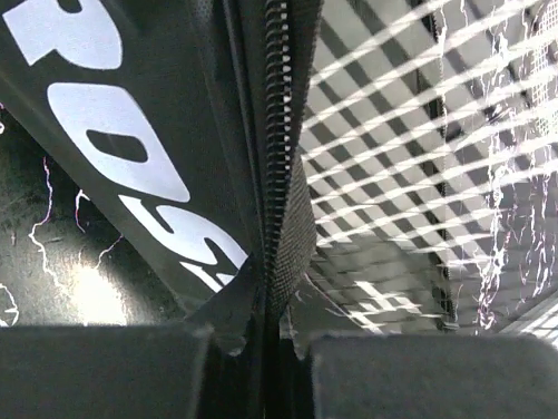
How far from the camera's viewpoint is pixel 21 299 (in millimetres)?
232

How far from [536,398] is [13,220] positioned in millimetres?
249

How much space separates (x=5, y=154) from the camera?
0.217 meters

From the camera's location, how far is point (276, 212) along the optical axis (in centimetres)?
8.9

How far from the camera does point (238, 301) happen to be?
94 mm

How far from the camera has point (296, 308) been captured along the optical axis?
0.091m

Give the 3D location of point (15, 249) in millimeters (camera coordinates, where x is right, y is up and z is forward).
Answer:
(-139, -21, 227)

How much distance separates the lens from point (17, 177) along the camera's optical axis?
222 mm

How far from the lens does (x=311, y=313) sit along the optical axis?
0.088m

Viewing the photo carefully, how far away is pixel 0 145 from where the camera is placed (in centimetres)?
21.5

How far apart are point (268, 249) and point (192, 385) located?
2.20 inches

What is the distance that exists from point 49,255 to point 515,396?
0.252 meters

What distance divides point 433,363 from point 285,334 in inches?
1.88

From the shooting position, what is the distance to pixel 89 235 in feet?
0.815

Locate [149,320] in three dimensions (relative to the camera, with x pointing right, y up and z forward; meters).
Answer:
(-0.083, -0.071, 0.280)

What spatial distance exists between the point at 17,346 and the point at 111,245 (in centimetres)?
23.9

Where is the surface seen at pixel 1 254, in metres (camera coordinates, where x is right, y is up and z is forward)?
(-0.144, -0.023, 0.224)
